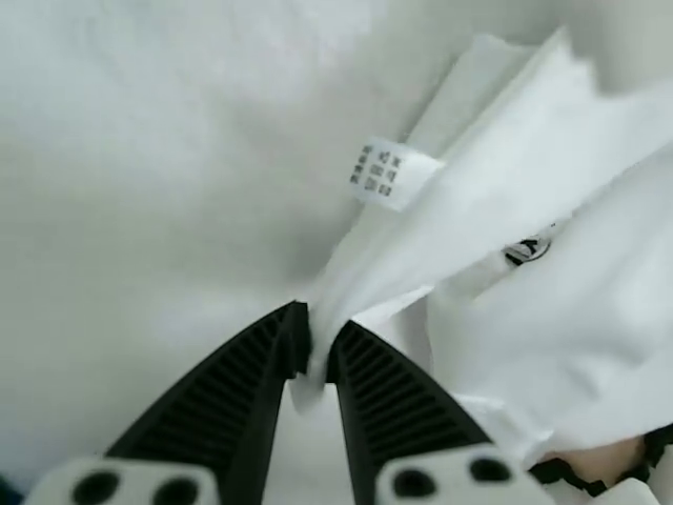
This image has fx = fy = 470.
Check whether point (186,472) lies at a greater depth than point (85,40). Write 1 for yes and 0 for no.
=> 0
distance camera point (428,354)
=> 18.2 cm
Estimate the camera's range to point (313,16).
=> 13.3 cm
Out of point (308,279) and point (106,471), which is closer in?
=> Point (106,471)
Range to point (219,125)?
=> 14.6 cm
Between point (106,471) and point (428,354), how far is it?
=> 13.0 cm
